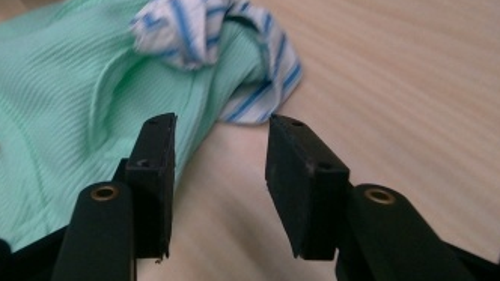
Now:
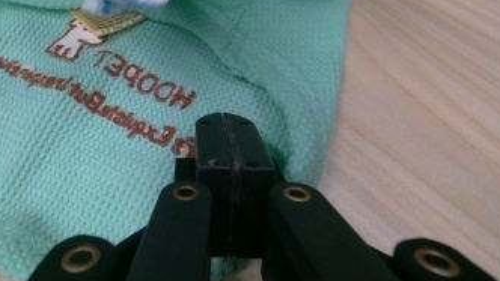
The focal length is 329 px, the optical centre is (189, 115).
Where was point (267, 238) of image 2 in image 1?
on the gripper
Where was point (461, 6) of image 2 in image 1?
[374, 92]
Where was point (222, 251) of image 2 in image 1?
on the gripper
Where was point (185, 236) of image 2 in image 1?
on the gripper
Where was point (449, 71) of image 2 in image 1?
[361, 154]
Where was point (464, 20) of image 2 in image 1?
[376, 105]
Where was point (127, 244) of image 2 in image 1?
on the gripper
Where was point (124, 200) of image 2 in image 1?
hidden
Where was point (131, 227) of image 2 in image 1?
out of view
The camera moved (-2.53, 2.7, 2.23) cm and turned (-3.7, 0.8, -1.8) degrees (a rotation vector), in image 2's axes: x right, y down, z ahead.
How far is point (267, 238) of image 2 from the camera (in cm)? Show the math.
Same point in image 1: it moves with the camera, so can't triangulate
Estimated depth ≈ 7.3 cm
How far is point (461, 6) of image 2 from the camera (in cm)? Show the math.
Same point in image 1: (374, 92)
Lens distortion: small
With the camera's turn undone = (374, 92) rotated by (3.7, -0.8, 1.8) degrees = (370, 77)
Disparity in x = 370 − 461 = -91 px
Pixels from centre = 370 − 189 = 181 px
Depth = (focal length × move right − pixels from centre × move ahead) / disparity = (329 × (-2.53) − 181 × 2.23) / (-91) = (-832.37 − 403.63) / (-91) = -1236 / (-91) = 13.6 cm
